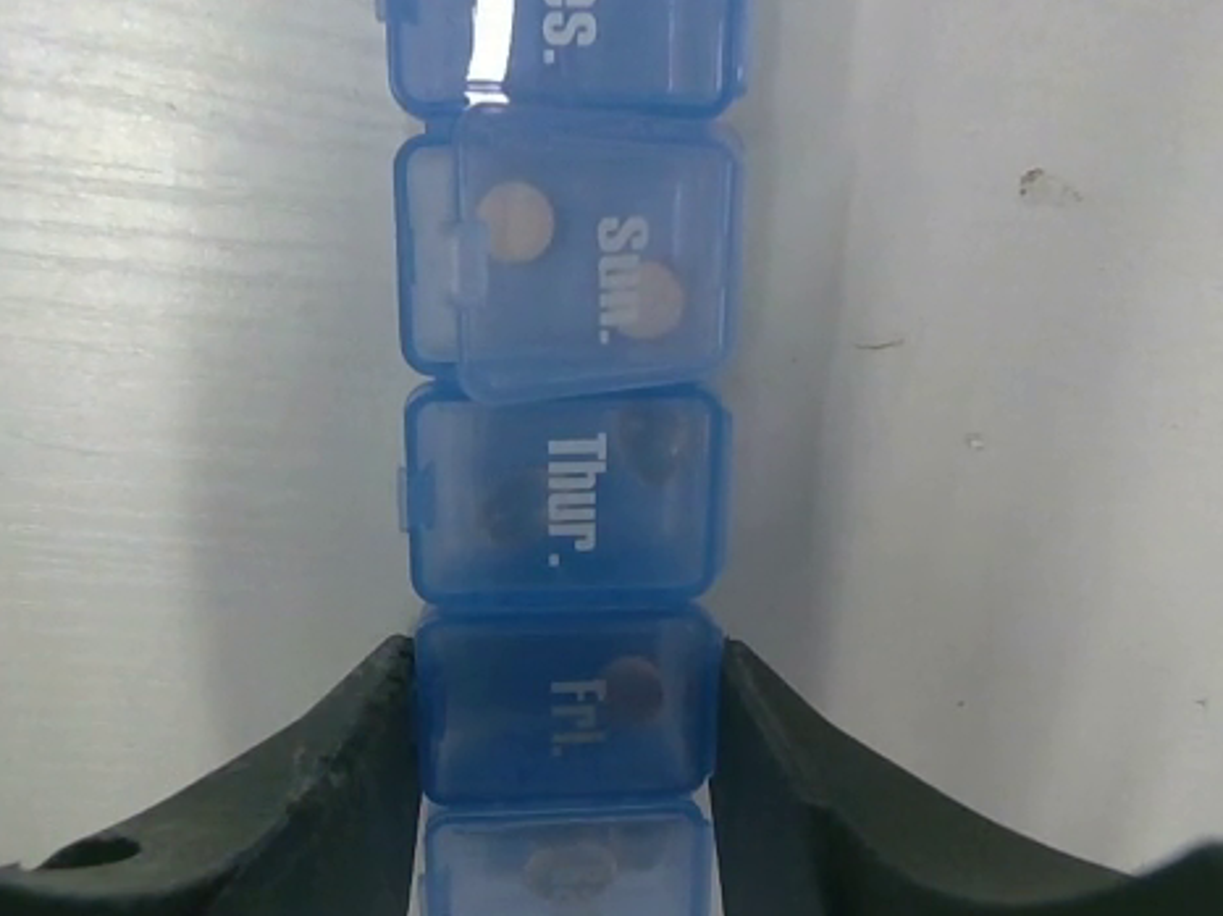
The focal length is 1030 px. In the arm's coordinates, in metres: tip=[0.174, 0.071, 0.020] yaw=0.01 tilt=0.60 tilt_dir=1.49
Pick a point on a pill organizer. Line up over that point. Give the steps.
Pill organizer: at (531, 893)
Spot straight below the gripper: (569, 661)
Offset right in the image ~ -0.005 m
Offset up in the image ~ -0.026 m
Image right, in the arm's axes = (cos(yaw), sin(yaw)) = (cos(0.01), sin(0.01)) = (1.000, 0.010)
Image up, in the arm's axes = (-sin(yaw), cos(yaw)) = (-0.010, 1.000)
Move = offset right * image right + offset up * image up = -0.005 * (1.000, 0.010) + (-0.026) * (-0.010, 1.000) = (-0.005, -0.026) m
Target = tip + move = (0.174, 0.071) + (-0.005, -0.026) = (0.169, 0.045) m
Length of the move = sqrt((-0.005)**2 + (-0.026)**2) = 0.026 m
Lined up before moving (within 0.02 m)? 0.026 >= 0.02, so no
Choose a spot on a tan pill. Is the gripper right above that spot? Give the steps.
Tan pill: at (518, 219)
Spot straight below the gripper: (569, 661)
Offset right in the image ~ -0.006 m
Offset up in the image ~ 0.061 m
Image right, in the arm's axes = (cos(yaw), sin(yaw)) = (cos(0.01), sin(0.01)) = (1.000, 0.010)
Image up, in the arm's axes = (-sin(yaw), cos(yaw)) = (-0.010, 1.000)
Move = offset right * image right + offset up * image up = -0.006 * (1.000, 0.010) + 0.061 * (-0.010, 1.000) = (-0.007, 0.061) m
Target = tip + move = (0.174, 0.071) + (-0.007, 0.061) = (0.167, 0.132) m
Length of the move = sqrt((-0.007)**2 + 0.061**2) = 0.061 m
Lined up (within 0.02 m)? 0.061 >= 0.02, so no
